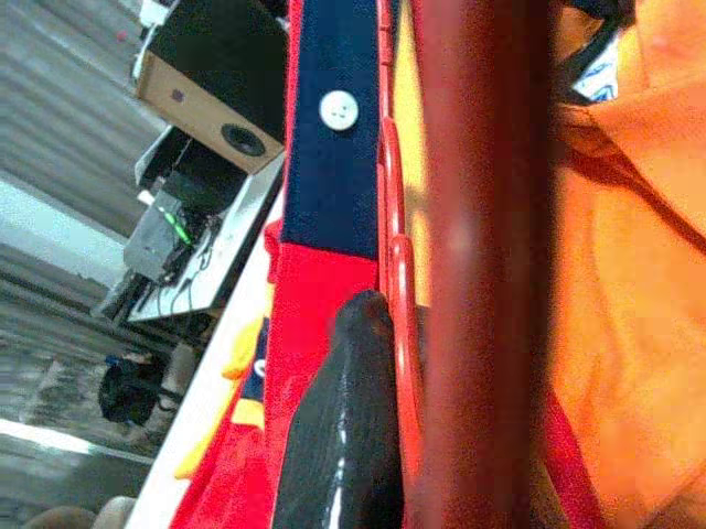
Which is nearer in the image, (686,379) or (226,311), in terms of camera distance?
(686,379)

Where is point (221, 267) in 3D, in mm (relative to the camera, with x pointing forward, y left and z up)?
(936, 282, -6)

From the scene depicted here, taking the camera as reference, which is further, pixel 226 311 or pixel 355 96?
pixel 226 311

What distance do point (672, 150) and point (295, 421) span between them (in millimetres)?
155

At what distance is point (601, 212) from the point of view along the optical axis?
162 millimetres

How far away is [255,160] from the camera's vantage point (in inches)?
44.18

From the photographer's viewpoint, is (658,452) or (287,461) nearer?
(287,461)

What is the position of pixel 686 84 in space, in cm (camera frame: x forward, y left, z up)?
(14.4, -10.8, 5.9)

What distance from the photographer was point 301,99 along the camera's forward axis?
0.404ft

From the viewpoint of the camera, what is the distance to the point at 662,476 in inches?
4.73

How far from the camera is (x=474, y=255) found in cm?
5.2

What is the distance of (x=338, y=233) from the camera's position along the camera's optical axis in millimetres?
120

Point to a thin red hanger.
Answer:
(394,287)

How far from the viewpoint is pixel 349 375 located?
6.4 centimetres

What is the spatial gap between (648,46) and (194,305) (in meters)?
0.917

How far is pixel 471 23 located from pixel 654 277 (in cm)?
13.1

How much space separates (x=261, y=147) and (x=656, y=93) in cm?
98.6

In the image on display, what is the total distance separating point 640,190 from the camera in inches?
6.19
